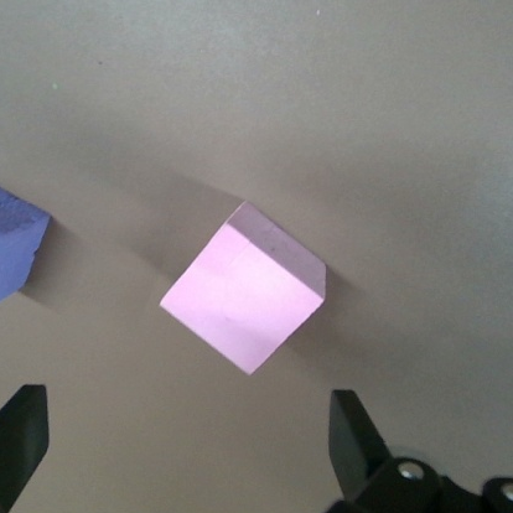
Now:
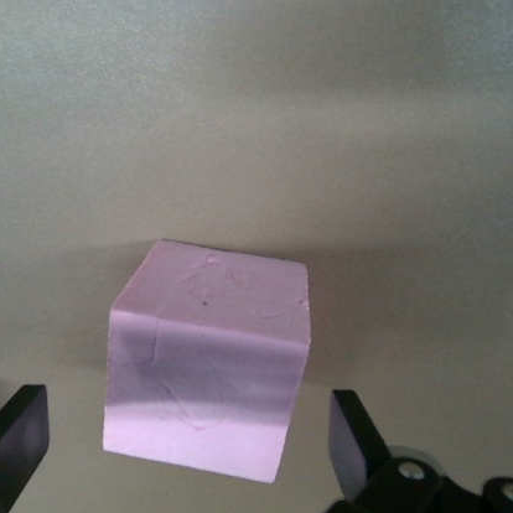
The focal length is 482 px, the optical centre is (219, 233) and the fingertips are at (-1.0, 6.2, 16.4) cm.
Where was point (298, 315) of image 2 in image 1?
[319, 284]
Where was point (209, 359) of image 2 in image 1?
[262, 280]
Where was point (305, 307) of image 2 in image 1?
[323, 283]
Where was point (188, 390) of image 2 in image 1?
[237, 293]
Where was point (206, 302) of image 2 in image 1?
[273, 249]
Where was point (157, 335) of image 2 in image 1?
[243, 251]
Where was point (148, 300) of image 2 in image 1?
[244, 229]
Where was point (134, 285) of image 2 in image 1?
[236, 216]
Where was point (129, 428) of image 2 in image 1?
[185, 298]
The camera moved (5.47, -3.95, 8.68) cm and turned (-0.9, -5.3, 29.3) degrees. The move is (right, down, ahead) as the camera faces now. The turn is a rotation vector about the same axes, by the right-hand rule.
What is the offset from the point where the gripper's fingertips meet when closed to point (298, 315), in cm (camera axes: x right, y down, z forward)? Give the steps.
Same point in image 1: (319, 284)
Lens distortion: small
With the camera's turn undone = (319, 284) rotated by (0.9, 5.3, -29.3) degrees = (375, 210)
Disparity in y = 210 - 315 = -105 px
Pixels from centre = 210 - 233 = -23 px
Depth = (focal length * move down - pixels from centre * move ahead) / disparity = (482 * (-3.95) - (-23) * 8.68) / (-105) = (-1903.9 - (-199.64)) / (-105) = -1704.26 / (-105) = 16.2 cm
Right of the camera = (x - centre x) * depth / focal length = (298 - 219) * 16.2 / 482 = 2.7 cm
Down from the camera = (y - centre y) * depth / focal length = (315 - 233) * 16.2 / 482 = 2.8 cm
Offset = (right, down, depth) - fingertips = (2.7, 2.8, 16.2) - (-1.0, 6.2, 16.4) = (3.7, -3.4, -0.2) cm
If I closed now, would that point be between the fingertips? no
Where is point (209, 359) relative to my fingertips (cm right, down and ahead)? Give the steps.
Same point in image 1: (262, 280)
Lens distortion: small
With the camera's turn undone = (262, 280) rotated by (0.9, 5.3, -29.3) degrees = (321, 235)
Disparity in y = 235 - 359 = -124 px
Pixels from centre = 235 - 233 = 2 px
Depth = (focal length * move down - pixels from centre * move ahead) / disparity = (482 * (-3.95) - 2 * 8.68) / (-124) = (-1903.9 - 17.36) / (-124) = -1921.26 / (-124) = 15.5 cm
Right of the camera = (x - centre x) * depth / focal length = (209 - 219) * 15.5 / 482 = -0.3 cm
Down from the camera = (y - centre y) * depth / focal length = (359 - 233) * 15.5 / 482 = 4.1 cm
Offset = (right, down, depth) - fingertips = (-0.3, 4.1, 15.5) - (-1.0, 6.2, 16.4) = (0.7, -2.1, -0.9) cm
If I closed now, would that point be between the fingertips? no
